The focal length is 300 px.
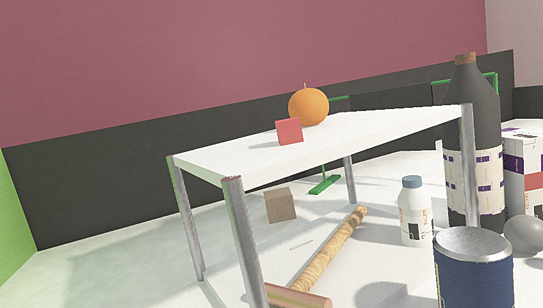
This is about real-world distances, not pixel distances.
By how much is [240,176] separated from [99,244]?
2.424 feet

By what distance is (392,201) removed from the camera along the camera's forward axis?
743mm

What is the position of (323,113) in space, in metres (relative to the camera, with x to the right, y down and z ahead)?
(0.089, -0.069, 0.528)

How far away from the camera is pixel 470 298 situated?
1.035 feet

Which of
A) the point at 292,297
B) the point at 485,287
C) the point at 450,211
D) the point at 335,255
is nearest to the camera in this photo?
the point at 485,287

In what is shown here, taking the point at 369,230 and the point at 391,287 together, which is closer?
the point at 391,287

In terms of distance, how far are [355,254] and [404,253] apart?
77mm

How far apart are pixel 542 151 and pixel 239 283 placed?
1.749 feet

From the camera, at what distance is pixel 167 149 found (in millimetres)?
956

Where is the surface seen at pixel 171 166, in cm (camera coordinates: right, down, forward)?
(-16.9, 2.1, 51.7)

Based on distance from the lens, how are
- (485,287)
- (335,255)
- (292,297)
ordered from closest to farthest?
(485,287) → (292,297) → (335,255)

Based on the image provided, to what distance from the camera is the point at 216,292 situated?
0.489m

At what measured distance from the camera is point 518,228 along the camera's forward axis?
451 mm

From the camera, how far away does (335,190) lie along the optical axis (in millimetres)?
900

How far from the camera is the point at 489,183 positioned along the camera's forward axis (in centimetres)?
50.5

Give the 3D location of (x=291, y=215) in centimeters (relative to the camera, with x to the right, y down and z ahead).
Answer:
(4.8, 15.2, 75.0)

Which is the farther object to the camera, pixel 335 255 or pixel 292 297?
pixel 335 255

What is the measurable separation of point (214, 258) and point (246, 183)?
40.3cm

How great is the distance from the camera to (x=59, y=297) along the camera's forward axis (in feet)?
1.963

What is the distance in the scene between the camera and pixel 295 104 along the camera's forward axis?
52.6 cm

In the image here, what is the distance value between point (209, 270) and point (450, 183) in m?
0.463

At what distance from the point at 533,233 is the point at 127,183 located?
95.7cm

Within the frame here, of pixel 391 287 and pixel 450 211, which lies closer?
pixel 391 287
